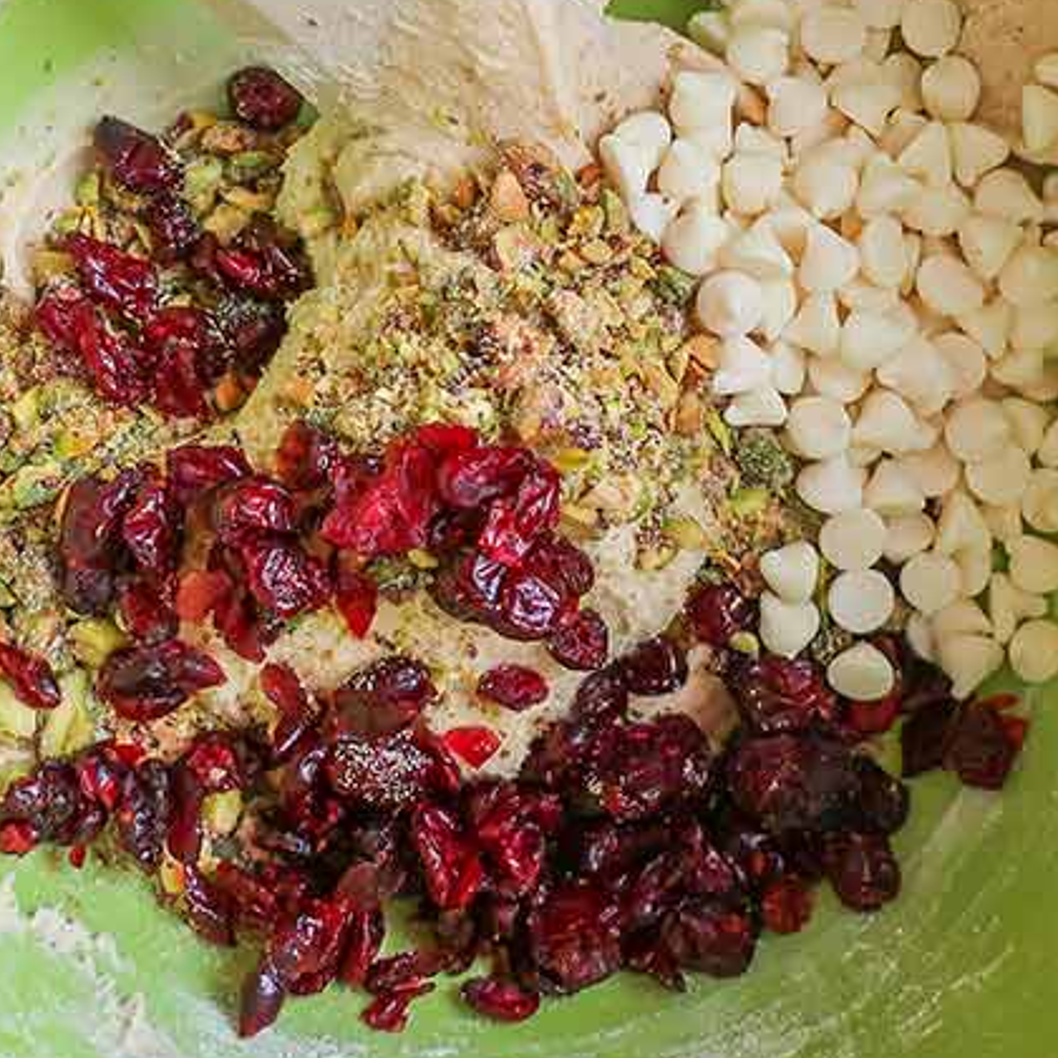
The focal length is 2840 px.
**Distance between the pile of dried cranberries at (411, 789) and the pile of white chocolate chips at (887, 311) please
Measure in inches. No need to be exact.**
4

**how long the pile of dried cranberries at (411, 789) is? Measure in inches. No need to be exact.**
6

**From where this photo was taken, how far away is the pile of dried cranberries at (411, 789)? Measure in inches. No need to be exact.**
17

